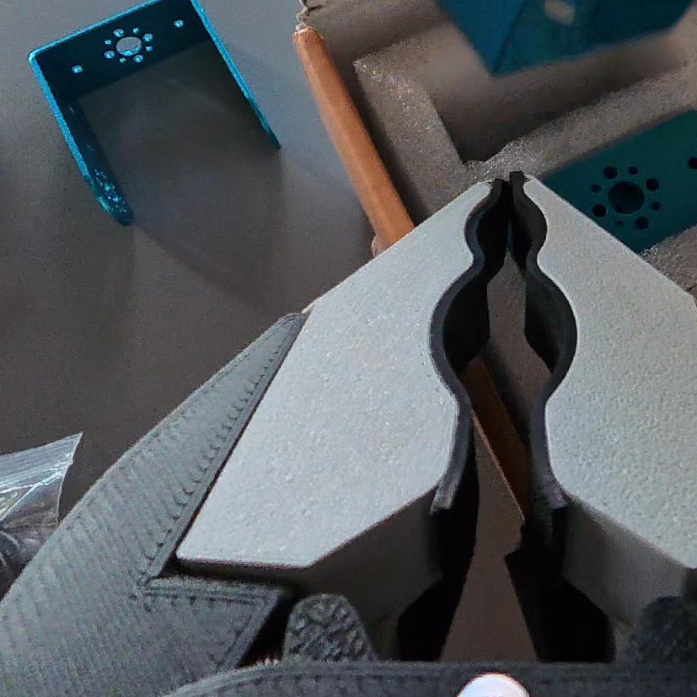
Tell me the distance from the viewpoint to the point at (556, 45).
The depth is 4.4 inches.
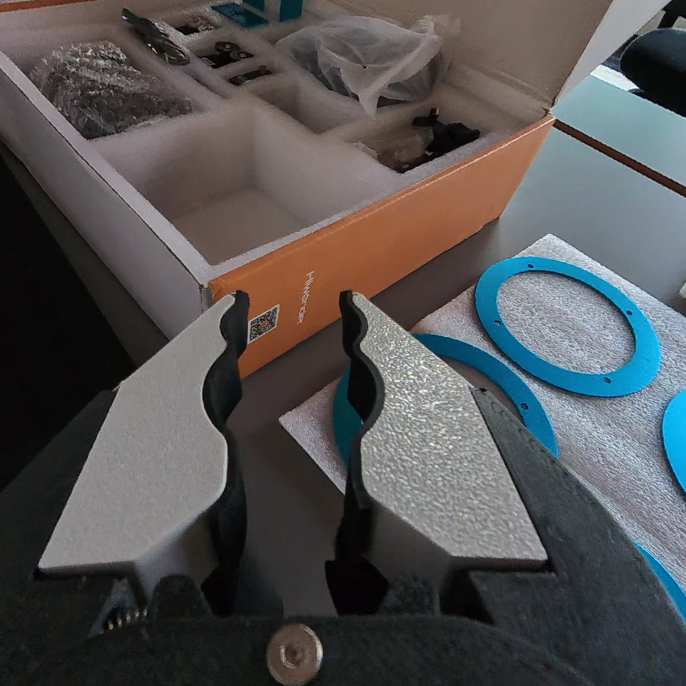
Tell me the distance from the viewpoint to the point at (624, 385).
The depth is 11.6 inches.
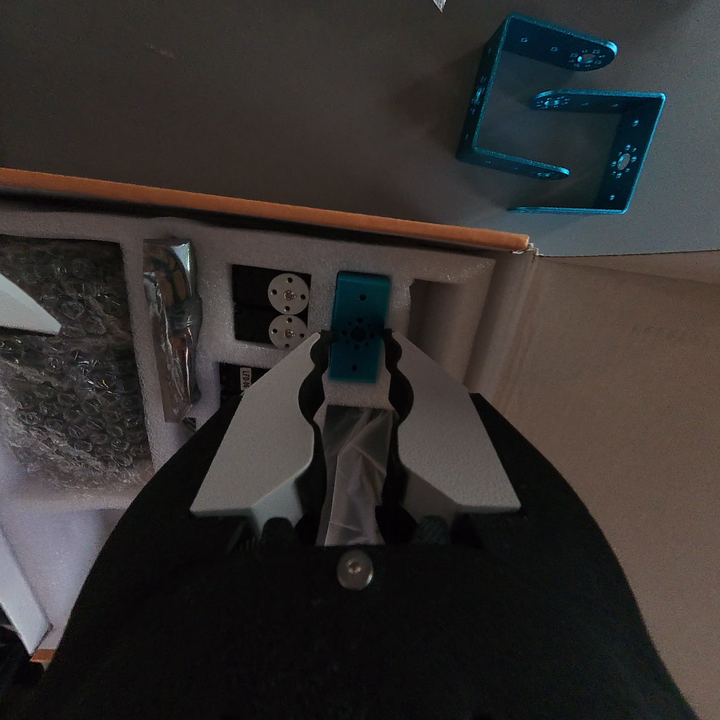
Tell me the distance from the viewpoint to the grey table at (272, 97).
The depth is 6.7 inches.
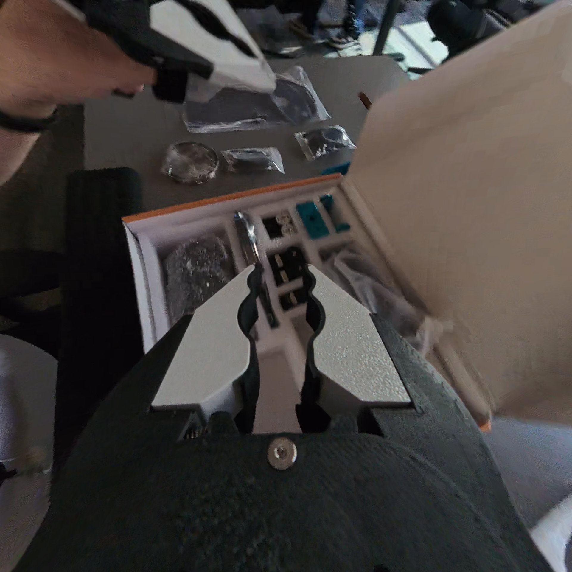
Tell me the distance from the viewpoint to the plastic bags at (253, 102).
The depth is 20.2 inches.
